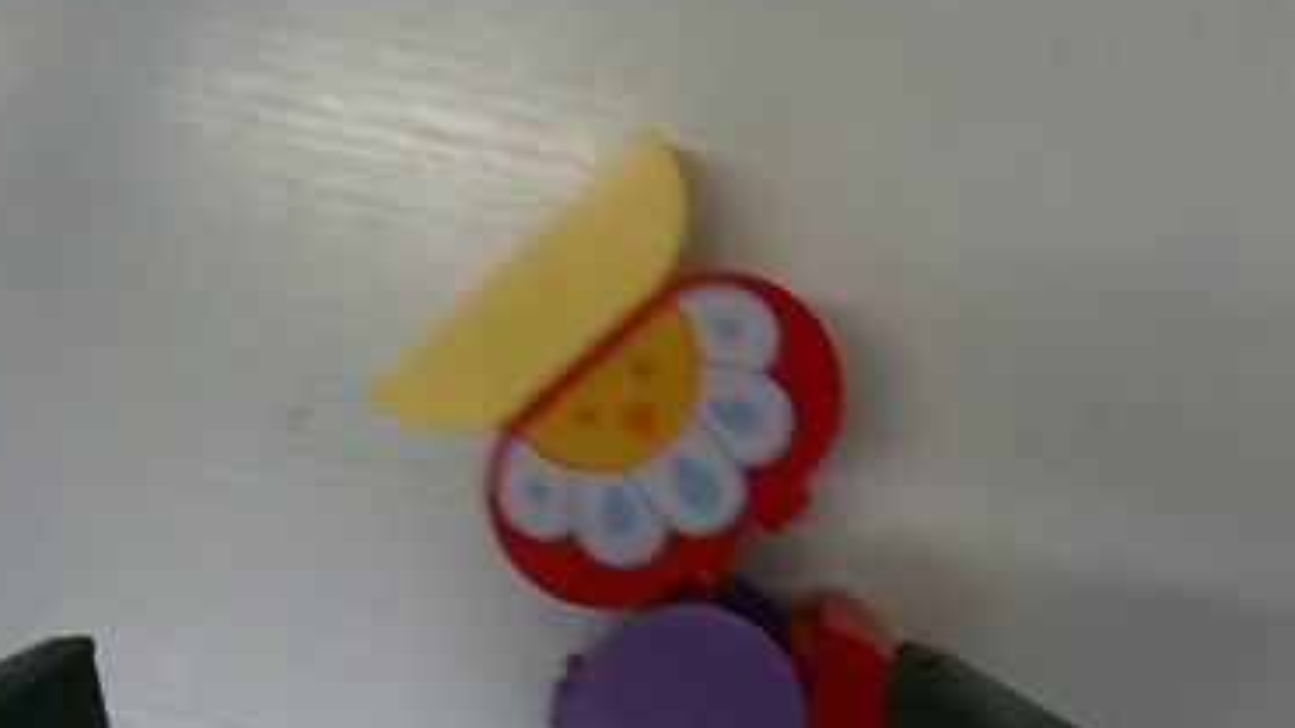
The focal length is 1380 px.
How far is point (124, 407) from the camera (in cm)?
26.9
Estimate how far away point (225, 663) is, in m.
0.28
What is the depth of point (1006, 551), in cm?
24.7
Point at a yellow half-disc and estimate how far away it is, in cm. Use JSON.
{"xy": [544, 295], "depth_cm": 22.3}
